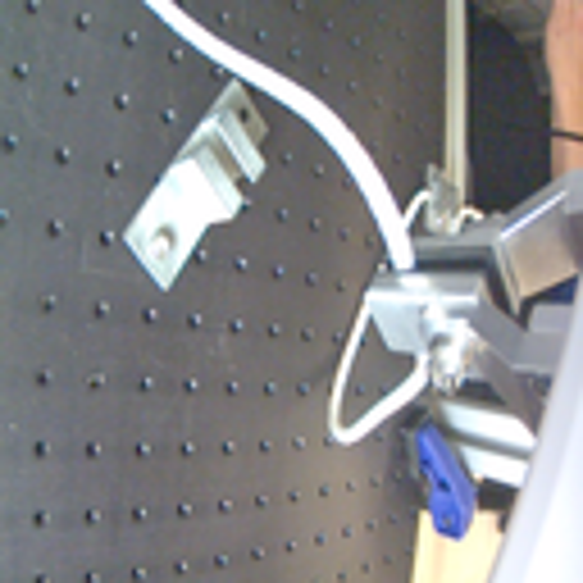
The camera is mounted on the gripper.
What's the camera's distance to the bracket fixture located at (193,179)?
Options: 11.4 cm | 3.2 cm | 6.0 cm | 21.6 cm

21.6 cm

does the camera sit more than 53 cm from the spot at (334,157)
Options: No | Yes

No

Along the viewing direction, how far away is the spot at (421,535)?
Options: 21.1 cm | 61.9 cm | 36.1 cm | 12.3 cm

36.1 cm

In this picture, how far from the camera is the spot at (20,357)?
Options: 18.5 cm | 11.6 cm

18.5 cm

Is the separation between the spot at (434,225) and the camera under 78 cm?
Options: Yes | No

Yes

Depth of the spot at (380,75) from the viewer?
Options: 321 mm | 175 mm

321 mm

